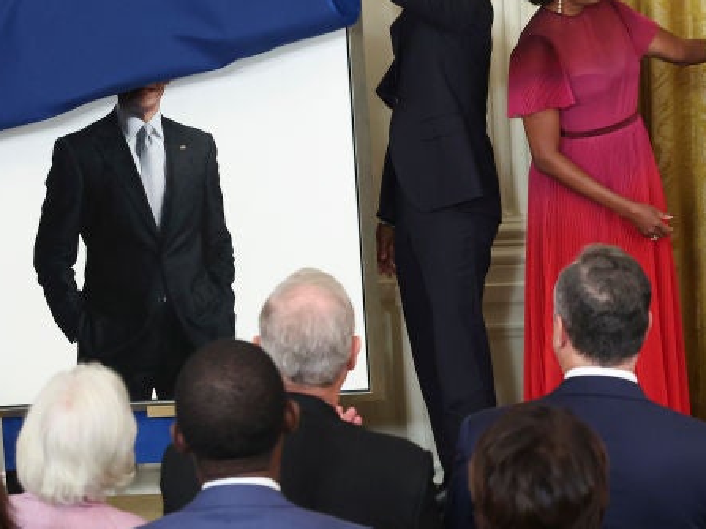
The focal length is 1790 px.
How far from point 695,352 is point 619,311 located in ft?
9.59

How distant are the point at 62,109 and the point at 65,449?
91.9 inches

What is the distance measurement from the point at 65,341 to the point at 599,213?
5.28 ft

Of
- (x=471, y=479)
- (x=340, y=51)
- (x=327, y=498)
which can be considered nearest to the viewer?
(x=471, y=479)

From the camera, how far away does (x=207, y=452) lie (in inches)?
108

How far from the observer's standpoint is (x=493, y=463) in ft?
8.45

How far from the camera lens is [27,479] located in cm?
304

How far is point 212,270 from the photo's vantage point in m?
5.23

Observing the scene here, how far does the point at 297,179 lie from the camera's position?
5.16m

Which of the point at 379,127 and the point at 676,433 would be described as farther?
the point at 379,127

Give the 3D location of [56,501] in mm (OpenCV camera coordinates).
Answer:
(-487, 391, 3024)

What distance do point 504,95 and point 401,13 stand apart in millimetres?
549

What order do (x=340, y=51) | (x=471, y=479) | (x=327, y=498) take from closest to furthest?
(x=471, y=479) → (x=327, y=498) → (x=340, y=51)

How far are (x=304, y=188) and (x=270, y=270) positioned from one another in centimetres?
26

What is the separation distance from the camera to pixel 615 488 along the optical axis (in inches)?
115

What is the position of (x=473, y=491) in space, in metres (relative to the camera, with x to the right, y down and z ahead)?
(0.17, 0.33, 2.61)

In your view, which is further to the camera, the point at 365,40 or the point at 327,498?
the point at 365,40

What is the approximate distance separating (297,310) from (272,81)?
201 centimetres

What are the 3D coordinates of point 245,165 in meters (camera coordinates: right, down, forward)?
(-0.31, -0.29, 5.18)

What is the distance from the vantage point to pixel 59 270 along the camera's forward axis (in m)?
5.30

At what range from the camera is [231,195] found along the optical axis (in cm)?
520

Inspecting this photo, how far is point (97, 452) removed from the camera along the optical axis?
9.82 ft

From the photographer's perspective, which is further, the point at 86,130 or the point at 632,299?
the point at 86,130
